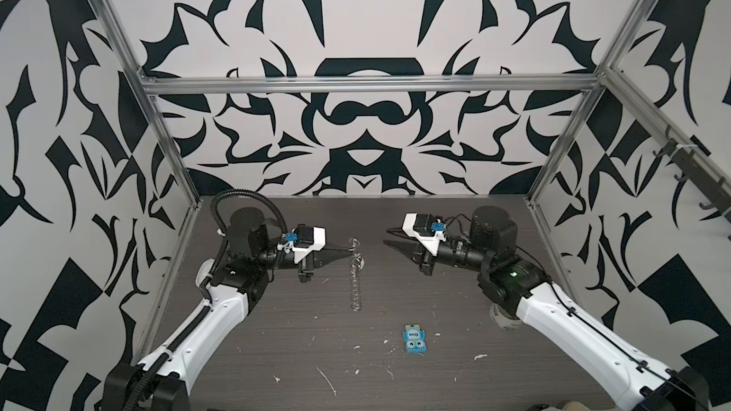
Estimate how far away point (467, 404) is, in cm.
81.6
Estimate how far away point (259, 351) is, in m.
0.89
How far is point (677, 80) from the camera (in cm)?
74.0
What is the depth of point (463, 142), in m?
1.12
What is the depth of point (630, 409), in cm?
43.1
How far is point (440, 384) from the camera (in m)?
0.85
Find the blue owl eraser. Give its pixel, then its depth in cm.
(415, 338), 89.9 cm
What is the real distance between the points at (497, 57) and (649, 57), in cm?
32.0
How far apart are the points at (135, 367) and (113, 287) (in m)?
0.54
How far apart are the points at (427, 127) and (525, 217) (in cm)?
47.4
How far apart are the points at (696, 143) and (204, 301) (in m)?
0.95
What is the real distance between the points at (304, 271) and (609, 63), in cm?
91.6
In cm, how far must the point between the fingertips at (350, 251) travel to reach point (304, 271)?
10.3
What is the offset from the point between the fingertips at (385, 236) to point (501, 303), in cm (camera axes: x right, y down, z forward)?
17.0, 10.5, -13.3
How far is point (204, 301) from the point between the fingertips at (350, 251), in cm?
27.4
